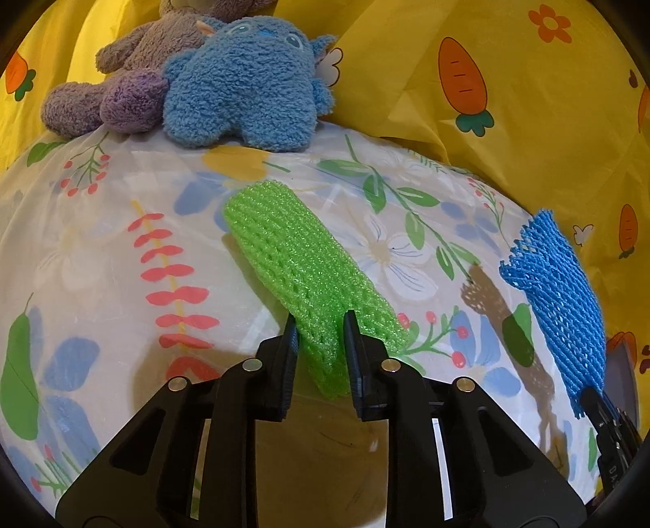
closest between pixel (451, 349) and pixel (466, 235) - Pixel (451, 349).
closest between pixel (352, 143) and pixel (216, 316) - Pixel (216, 316).
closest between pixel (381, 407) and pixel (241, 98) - Pixel (381, 407).
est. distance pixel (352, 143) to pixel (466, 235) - 17 cm.
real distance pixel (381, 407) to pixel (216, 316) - 9 cm.
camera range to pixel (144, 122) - 18 cm.
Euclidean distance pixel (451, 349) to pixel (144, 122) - 35 cm.
